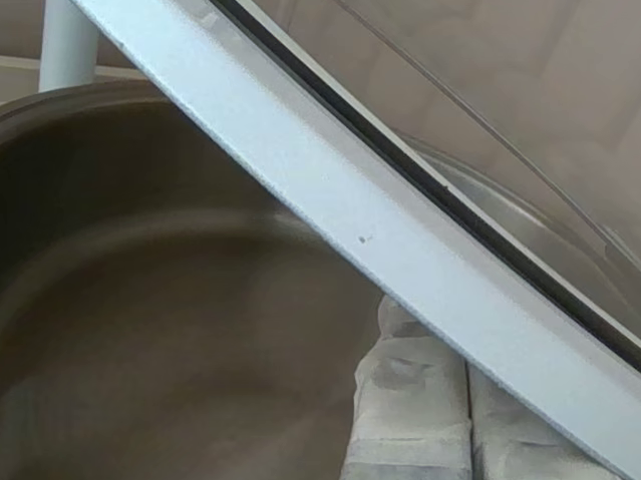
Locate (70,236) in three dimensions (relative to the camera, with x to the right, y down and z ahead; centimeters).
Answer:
(-10.7, 0.0, 29.8)

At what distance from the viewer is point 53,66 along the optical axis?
446mm

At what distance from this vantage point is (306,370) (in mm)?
318

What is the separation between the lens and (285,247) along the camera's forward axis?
38.7cm

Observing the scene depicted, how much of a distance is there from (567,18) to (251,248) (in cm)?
26.5

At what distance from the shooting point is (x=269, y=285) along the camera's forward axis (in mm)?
363

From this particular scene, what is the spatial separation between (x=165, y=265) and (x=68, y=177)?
0.07 meters

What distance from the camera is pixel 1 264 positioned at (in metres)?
0.26

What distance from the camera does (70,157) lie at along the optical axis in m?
0.28

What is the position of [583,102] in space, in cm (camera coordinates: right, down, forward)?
(17.7, -9.2, 42.2)

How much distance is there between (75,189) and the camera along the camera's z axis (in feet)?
0.95

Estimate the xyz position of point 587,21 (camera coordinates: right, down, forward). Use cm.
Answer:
(17.8, -14.5, 42.0)

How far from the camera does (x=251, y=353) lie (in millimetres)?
321

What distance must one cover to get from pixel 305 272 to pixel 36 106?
0.16 metres

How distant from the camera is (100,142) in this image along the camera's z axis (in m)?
0.29
